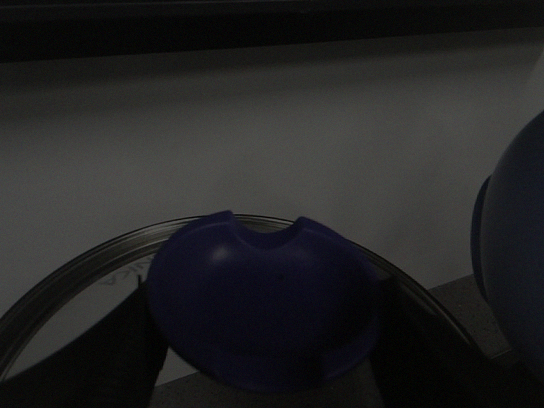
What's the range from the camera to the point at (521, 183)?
~184 mm
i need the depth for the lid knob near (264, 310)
~112 mm
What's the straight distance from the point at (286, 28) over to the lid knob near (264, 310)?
~158 mm
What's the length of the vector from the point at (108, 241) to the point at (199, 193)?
~136 mm
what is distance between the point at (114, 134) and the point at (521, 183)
~228 mm
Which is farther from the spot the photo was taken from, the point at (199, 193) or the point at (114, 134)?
The point at (199, 193)
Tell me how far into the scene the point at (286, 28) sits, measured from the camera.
~219 mm
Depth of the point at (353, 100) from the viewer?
~338 mm
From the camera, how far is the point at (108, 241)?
~180 mm
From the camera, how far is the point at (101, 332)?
~81 mm
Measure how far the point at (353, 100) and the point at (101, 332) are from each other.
~292 mm
